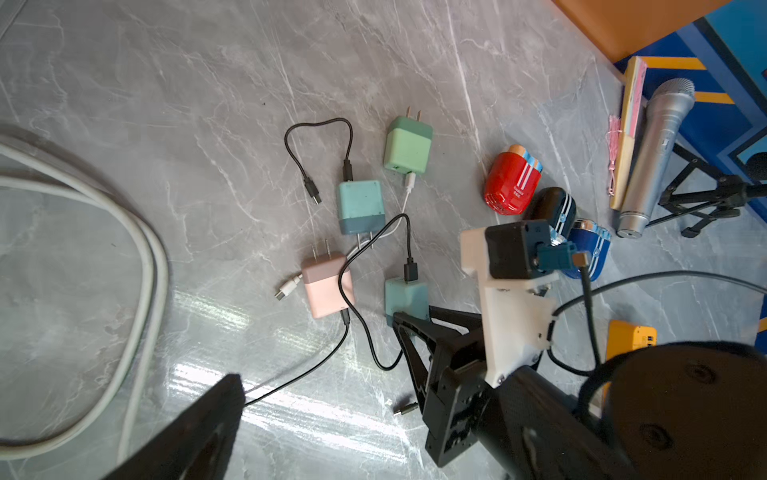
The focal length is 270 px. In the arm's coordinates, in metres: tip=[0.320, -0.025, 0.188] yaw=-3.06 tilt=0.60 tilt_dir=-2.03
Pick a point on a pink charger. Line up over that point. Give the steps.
Pink charger: pixel (327, 287)
Going straight down, the gripper lands at: (319, 304)
Error right in the picture ≈ 0.007 m
Error up in the picture ≈ 0.013 m
Picture right, in the arm's axes = (cos(yaw), sin(yaw)) = (cos(-3.06), sin(-3.06)) = (-0.997, -0.082)
Picture up, in the arm's axes = (-sin(yaw), cos(yaw)) = (0.082, -0.997)
Move = error right × picture right + error up × picture up = 0.007 × (-0.997, -0.082) + 0.013 × (0.082, -0.997) = (-0.006, -0.014) m
Goal = tip + move = (0.320, -0.025) + (-0.006, -0.014) = (0.314, -0.039) m
Distance to move = √((-0.006)² + (-0.014)²) = 0.015 m
Lined up before the move (within 0.02 m)? 0.015 < 0.02, so yes
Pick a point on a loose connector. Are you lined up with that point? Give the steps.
Loose connector: pixel (404, 410)
Going straight down, the gripper lands at: (319, 304)
Error right in the picture ≈ 0.093 m
Error up in the picture ≈ -0.116 m
Picture right, in the arm's axes = (cos(yaw), sin(yaw)) = (cos(-3.06), sin(-3.06)) = (-0.997, -0.082)
Picture up, in the arm's axes = (-sin(yaw), cos(yaw)) = (0.082, -0.997)
Move = error right × picture right + error up × picture up = 0.093 × (-0.997, -0.082) + (-0.116) × (0.082, -0.997) = (-0.102, 0.108) m
Goal = tip + move = (0.320, -0.025) + (-0.102, 0.108) = (0.218, 0.083) m
Distance to move = √((-0.102)² + 0.108²) = 0.149 m
Lined up (within 0.02 m)? 0.149 ≥ 0.02, so no
